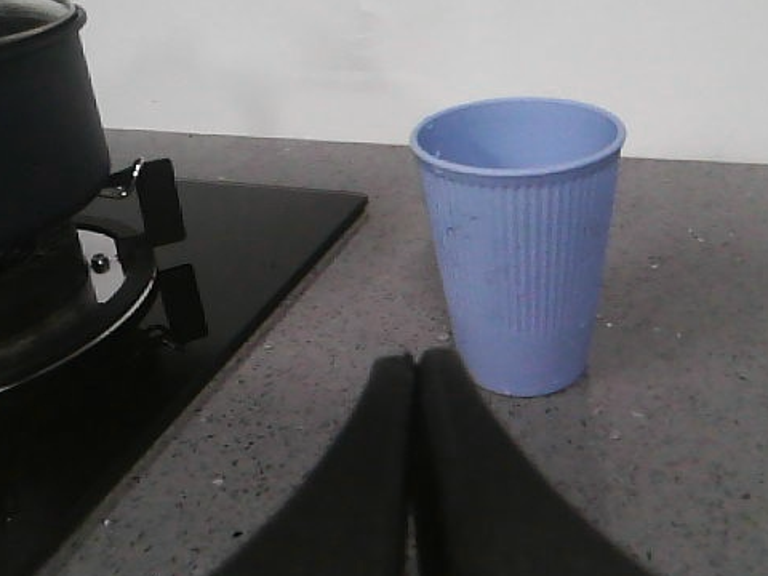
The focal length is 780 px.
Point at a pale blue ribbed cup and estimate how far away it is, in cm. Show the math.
Location: (540, 245)
Endpoints: (432, 230), (604, 258)
Apparent size = √((604 - 432)² + (258 - 230)²) = 174 px
Actual size ≈ 6.6 cm
Depth = focal length · actual size / apparent size = 780 · 6.6 / 174 = 29.6 cm
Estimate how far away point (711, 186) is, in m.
0.490
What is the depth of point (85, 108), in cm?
36.9
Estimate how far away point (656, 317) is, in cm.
36.7
